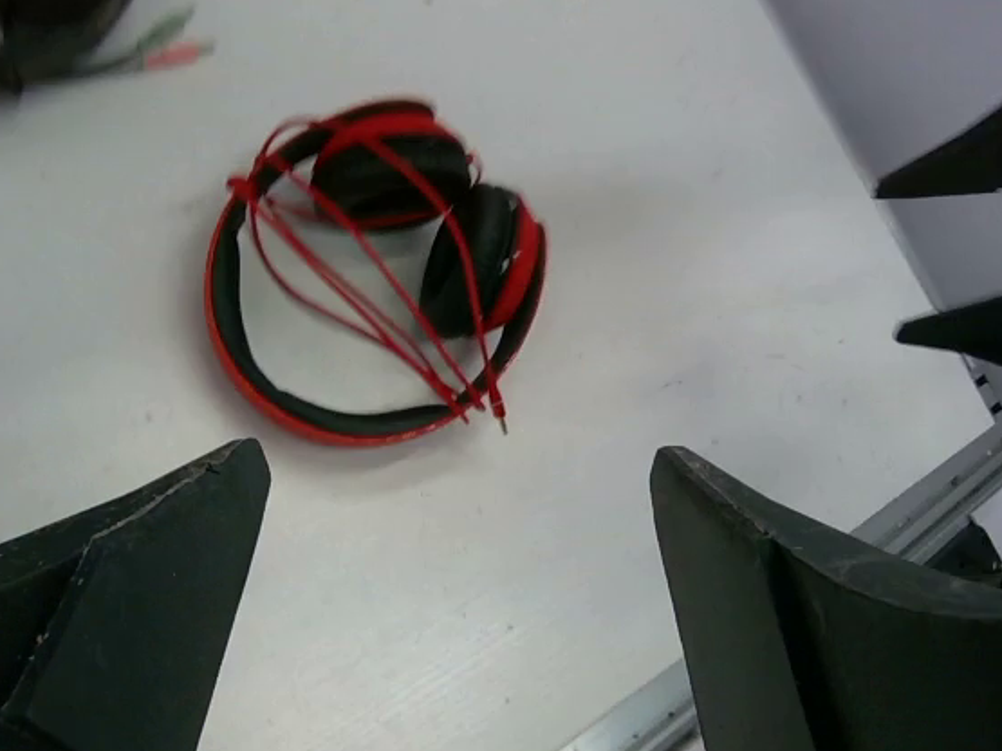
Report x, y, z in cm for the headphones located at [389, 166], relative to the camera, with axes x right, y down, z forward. (-4.8, -11.0, 36.6)
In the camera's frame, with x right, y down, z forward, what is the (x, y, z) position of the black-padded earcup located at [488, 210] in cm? (0.4, -8.9, 37.1)
